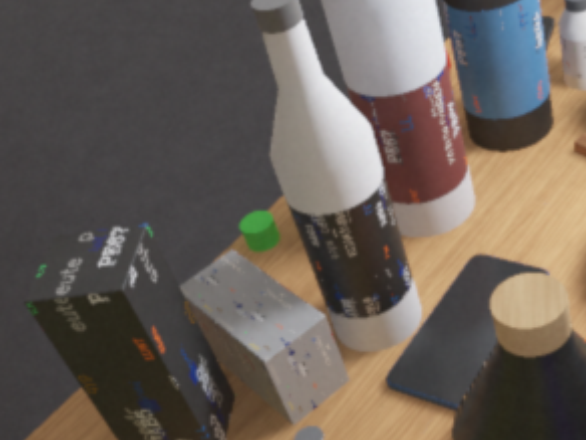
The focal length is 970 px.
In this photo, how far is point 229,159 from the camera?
2589 millimetres

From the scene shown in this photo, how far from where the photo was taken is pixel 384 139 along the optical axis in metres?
0.827

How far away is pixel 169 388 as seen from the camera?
27.65 inches

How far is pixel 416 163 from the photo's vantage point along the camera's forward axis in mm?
835

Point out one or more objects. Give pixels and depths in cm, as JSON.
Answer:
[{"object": "box", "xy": [265, 336], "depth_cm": 73.4}, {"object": "phone", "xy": [454, 334], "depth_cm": 77.3}]

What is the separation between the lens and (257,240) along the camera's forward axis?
3.049ft

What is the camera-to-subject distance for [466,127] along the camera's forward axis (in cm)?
100.1

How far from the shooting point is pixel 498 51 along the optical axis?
880mm
